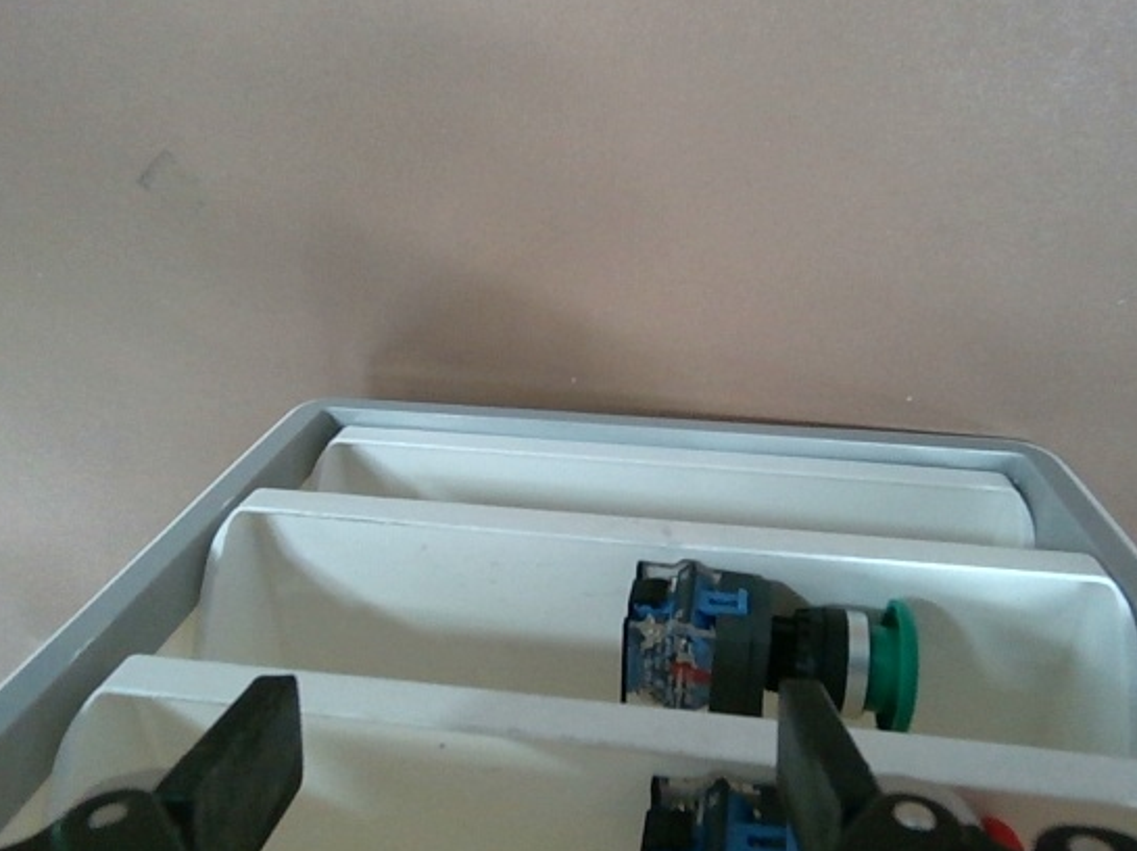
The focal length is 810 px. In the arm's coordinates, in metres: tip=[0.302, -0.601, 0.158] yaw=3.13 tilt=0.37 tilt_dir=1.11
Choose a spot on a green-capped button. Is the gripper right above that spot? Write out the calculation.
Green-capped button: pixel (772, 658)
Where the gripper would land: (600, 522)
Error right in the image ≈ 0.049 m
Error up in the image ≈ -0.024 m
Image right, in the arm's axes = (cos(yaw), sin(yaw)) = (cos(3.13), sin(3.13)) = (-1.000, 0.012)
Image up, in the arm's axes = (-sin(yaw), cos(yaw)) = (-0.012, -1.000)
Move = error right · image right + error up · image up = 0.049 · (-1.000, 0.012) + (-0.024) · (-0.012, -1.000) = (-0.049, 0.025) m
New position = tip + move = (0.302, -0.601) + (-0.049, 0.025) = (0.253, -0.576) m
Length of the move = √((-0.049)² + 0.025²) = 0.055 m
Lined up (within 0.02 m)? 0.055 ≥ 0.02, so no
